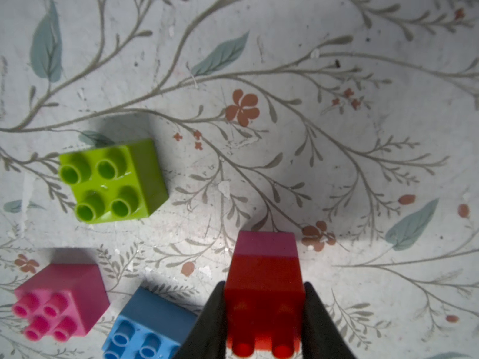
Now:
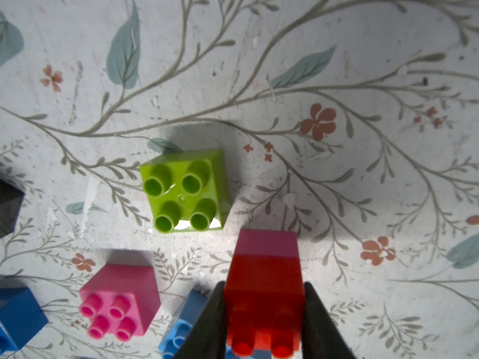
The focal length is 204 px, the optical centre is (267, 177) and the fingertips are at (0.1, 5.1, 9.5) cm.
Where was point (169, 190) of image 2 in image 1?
[90, 178]
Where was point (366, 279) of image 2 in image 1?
[310, 266]
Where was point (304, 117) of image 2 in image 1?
[227, 103]
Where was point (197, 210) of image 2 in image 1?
[117, 197]
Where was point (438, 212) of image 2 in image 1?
[370, 193]
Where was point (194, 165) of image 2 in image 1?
[111, 152]
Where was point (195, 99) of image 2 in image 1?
[120, 90]
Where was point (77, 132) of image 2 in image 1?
[7, 128]
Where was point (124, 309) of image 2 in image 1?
[60, 307]
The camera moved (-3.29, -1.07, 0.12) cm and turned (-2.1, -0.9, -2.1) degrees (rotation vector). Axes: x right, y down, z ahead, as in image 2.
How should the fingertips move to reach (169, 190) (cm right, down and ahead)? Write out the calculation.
In image 1: (90, 178)
Lens distortion: small
Without the rotation = (90, 178) rotated by (2.1, 0.9, 2.1) degrees = (96, 164)
Disparity in x = 96 - 169 = -73 px
Pixels from centre = 96 - 267 = -171 px
Depth = (focal length × move right - pixels from centre × move ahead) / disparity = (204 × (-3.29) - (-171) × 0.12) / (-73) = (-671.16 - (-20.52)) / (-73) = -650.64 / (-73) = 8.9 cm
Right of the camera = (x - centre x) × depth / focal length = (169 - 267) × 8.9 / 204 = -4.3 cm
Down from the camera = (y - centre y) × depth / focal length = (190 - 177) × 8.9 / 204 = 0.6 cm
From the fingertips = (right, down, depth) - fingertips = (-4.3, 0.6, 8.9) - (0.1, 5.1, 9.5) = (-4.4, -4.5, -0.6) cm
If I closed now, would that point be between the fingertips? no
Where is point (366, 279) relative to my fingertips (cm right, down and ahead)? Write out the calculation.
In image 1: (310, 266)
Lens distortion: small
Without the rotation = (310, 266) rotated by (2.1, 0.9, 2.1) degrees = (310, 259)
Disparity in x = 310 - 366 = -56 px
Pixels from centre = 310 - 267 = 43 px
Depth = (focal length × move right - pixels from centre × move ahead) / disparity = (204 × (-3.29) - 43 × 0.12) / (-56) = (-671.16 - 5.16) / (-56) = -676.32 / (-56) = 12.1 cm
Right of the camera ≈ 5.9 cm
Down from the camera ≈ 5.7 cm
From the fingertips = (right, down, depth) - fingertips = (5.9, 5.7, 12.1) - (0.1, 5.1, 9.5) = (5.8, 0.6, 2.6) cm
If I closed now, would that point be between the fingertips? no
